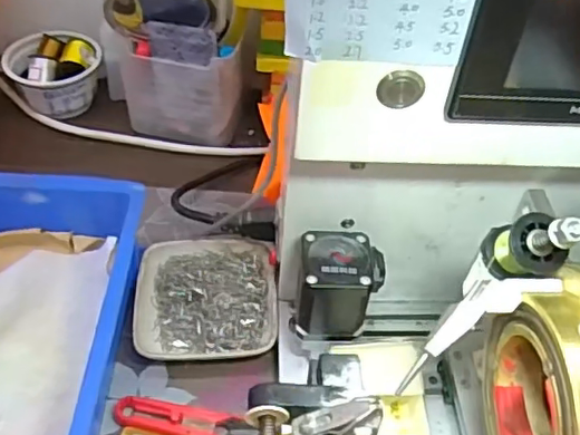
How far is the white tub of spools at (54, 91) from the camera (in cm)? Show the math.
Edge pixels: (0, 63), (101, 63)
Real size ≈ 9.5 cm
Size in pixels = 101 - 0 = 101 px
Focal length ≈ 640 px
Depth = focal length · real size / size in pixels = 640 · 9.5 / 101 = 60.2 cm
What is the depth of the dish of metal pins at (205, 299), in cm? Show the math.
Edge pixels: (134, 299), (277, 299)
Real size ≈ 10.4 cm
Size in pixels = 277 - 134 = 143 px
Depth = focal length · real size / size in pixels = 640 · 10.4 / 143 = 46.5 cm
